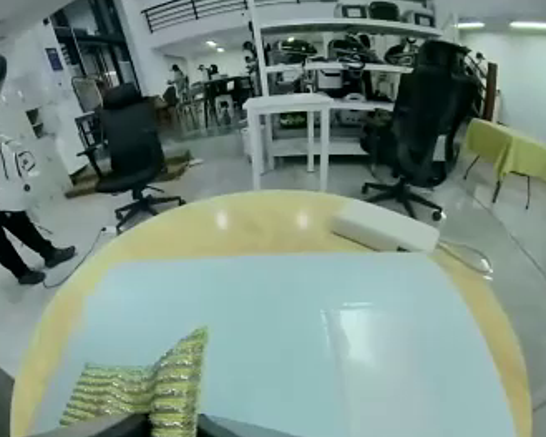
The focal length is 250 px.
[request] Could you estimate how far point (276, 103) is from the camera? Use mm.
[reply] About 1873 mm.
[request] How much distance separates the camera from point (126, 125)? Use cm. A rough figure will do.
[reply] Roughly 194 cm from the viewpoint.
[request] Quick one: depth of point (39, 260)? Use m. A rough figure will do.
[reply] It's 1.64 m away.
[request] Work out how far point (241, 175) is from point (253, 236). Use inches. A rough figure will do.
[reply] It comes to 102 in.
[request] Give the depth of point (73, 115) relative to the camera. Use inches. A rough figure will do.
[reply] 149 in.
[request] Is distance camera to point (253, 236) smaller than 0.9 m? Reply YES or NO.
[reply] YES.
